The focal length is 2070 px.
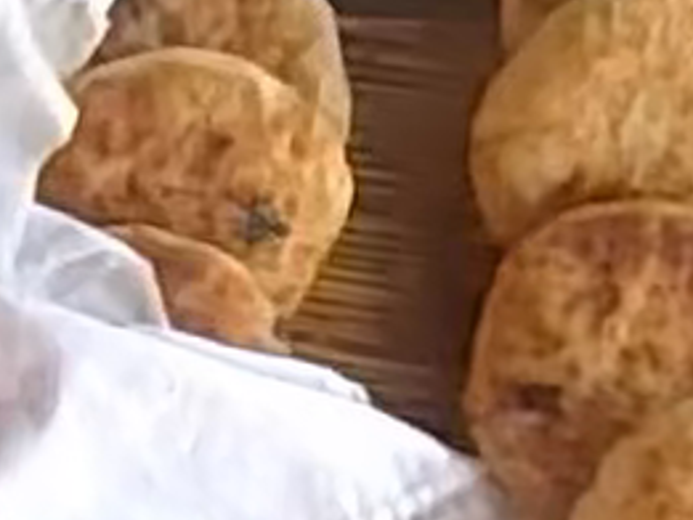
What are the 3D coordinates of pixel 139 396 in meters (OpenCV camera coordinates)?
(-0.056, 0.037, 0.563)

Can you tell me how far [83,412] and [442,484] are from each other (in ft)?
0.37

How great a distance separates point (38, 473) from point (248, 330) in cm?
7.7

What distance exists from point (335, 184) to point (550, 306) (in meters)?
0.07

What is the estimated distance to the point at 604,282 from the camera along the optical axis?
0.61m

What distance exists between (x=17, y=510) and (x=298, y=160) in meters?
0.13

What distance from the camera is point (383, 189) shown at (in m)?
0.65

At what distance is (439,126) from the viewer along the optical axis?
2.127 ft

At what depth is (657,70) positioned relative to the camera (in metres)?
0.61

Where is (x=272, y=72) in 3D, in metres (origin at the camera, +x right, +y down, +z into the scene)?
(-0.022, -0.056, 0.624)

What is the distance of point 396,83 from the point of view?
0.66 meters

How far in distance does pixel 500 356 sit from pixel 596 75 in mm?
87

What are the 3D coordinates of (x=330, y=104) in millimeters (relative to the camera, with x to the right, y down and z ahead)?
(-5, -47, 622)

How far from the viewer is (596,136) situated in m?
0.62

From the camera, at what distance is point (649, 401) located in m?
0.61

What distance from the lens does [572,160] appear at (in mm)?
625

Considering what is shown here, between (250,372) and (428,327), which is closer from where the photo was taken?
(250,372)

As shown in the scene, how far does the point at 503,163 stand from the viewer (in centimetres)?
62.9

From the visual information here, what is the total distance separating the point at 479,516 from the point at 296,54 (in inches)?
5.83
